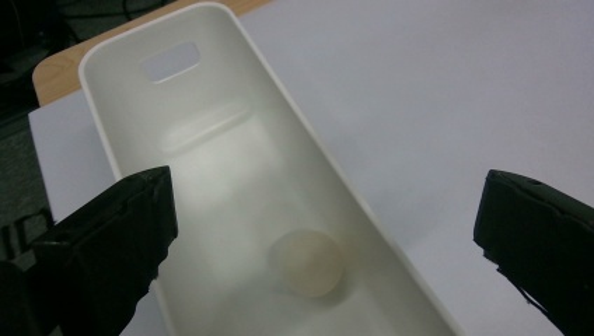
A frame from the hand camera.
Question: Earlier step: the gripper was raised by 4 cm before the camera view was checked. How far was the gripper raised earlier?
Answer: The gripper was raised by 4 cm.

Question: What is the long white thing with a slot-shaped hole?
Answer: It is a white bin.

Question: Checking: how far is the pale round ball located at (306,263) from my camera right now (centimetres)? Answer in a sentence.
Answer: The pale round ball located at (306,263) sits about 21.2cm away.

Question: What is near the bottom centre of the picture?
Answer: It is a pale round ball.

Question: Between the point at (498,60) and the point at (496,256), what's closest to the camera? Answer in a sentence.
Answer: Pretty sure it's the point at (496,256).

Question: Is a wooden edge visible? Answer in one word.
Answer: Yes

Question: Is the point at (116,45) located more distant from the camera compared to the point at (346,142)?
Answer: no

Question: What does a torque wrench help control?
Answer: It helps control how tightly a bolt or nut is turned.

